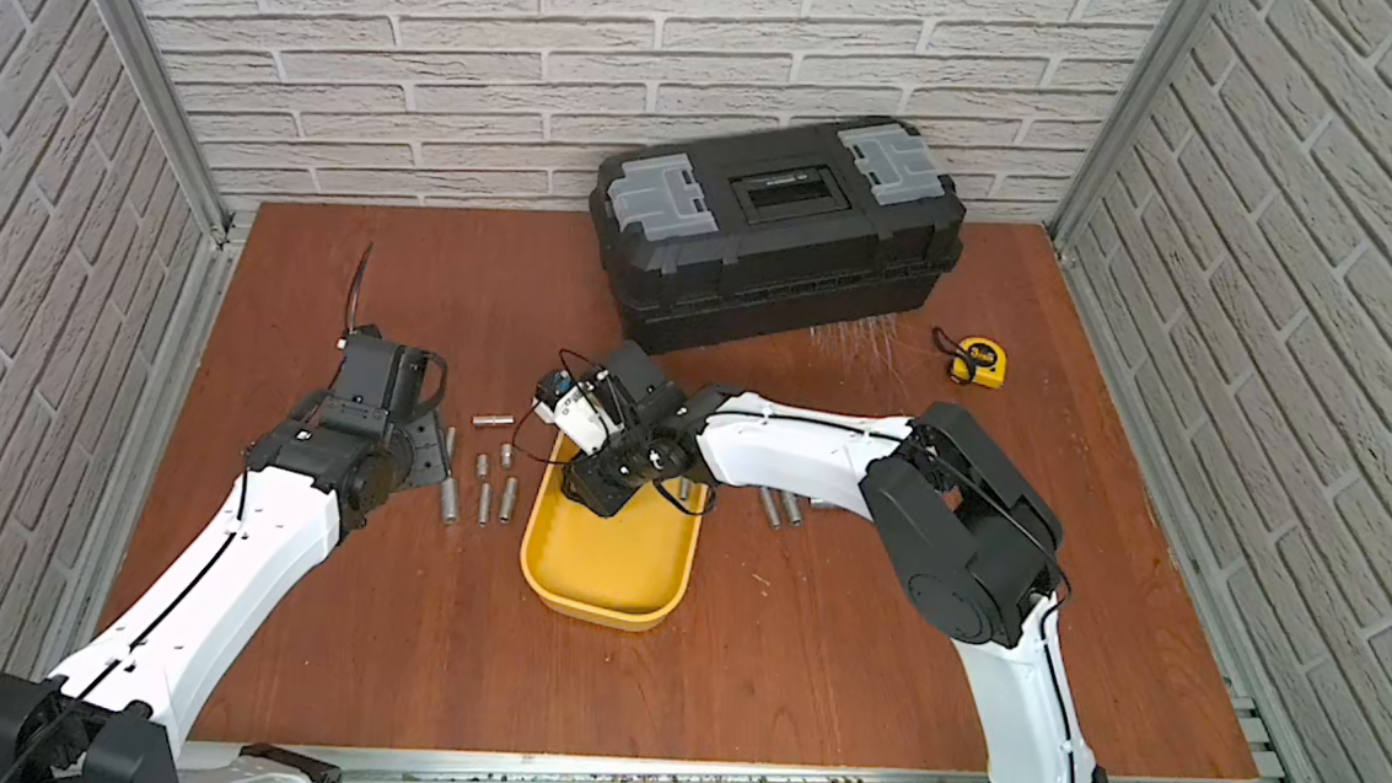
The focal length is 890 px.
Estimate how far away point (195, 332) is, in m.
1.144
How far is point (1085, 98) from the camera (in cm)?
111.7
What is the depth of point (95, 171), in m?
0.981
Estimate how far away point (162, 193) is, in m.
1.139
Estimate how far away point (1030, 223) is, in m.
1.261
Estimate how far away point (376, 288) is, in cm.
115.9
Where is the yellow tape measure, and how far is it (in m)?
(979, 361), 1.061 m
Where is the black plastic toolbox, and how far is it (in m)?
(747, 236), 0.985 m
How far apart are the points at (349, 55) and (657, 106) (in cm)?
38.4
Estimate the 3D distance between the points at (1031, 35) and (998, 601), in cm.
76.4
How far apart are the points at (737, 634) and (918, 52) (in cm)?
70.5
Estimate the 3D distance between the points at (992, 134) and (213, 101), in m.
1.002
